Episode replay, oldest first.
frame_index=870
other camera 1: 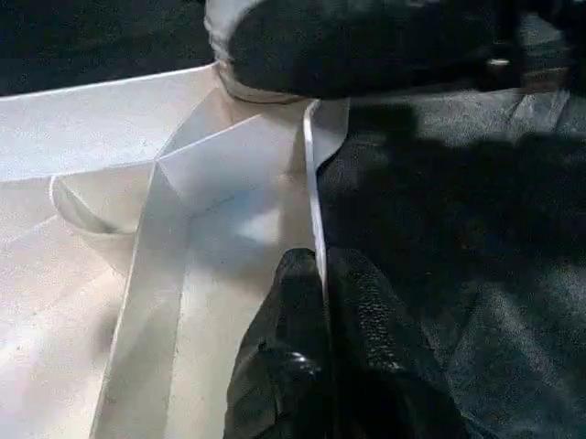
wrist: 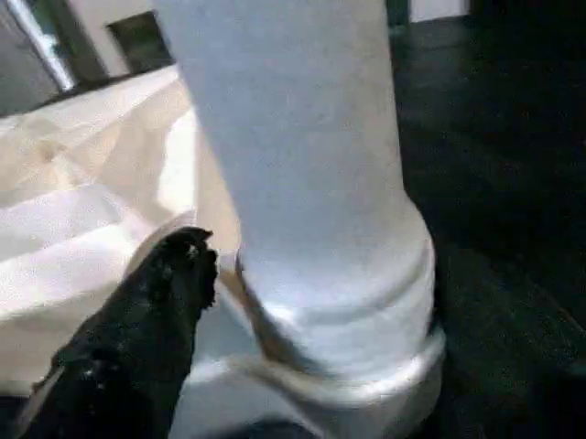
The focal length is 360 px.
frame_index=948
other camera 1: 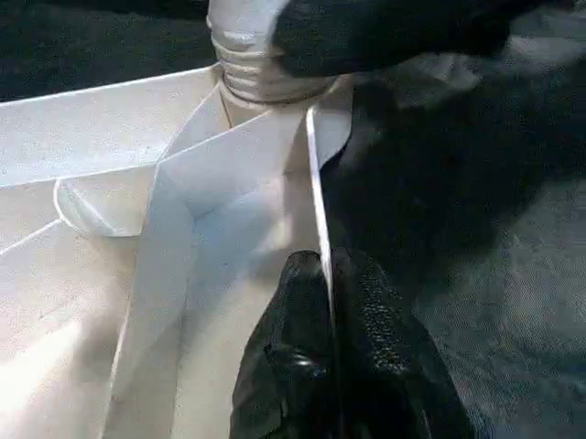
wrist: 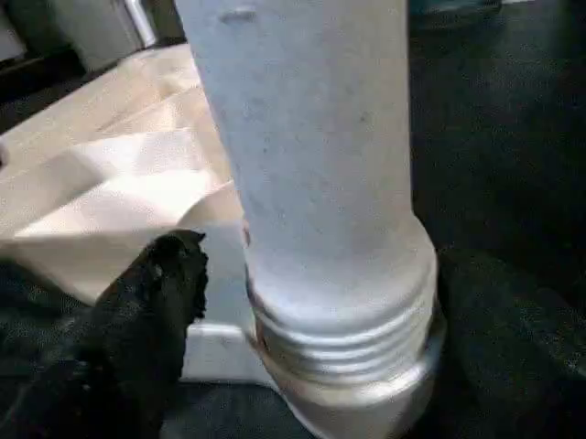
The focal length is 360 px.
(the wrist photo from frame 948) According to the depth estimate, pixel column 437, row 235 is 8 in from the camera.
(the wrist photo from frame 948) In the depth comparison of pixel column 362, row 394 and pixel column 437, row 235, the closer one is pixel column 362, row 394.
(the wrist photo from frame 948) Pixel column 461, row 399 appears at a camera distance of 5 in.
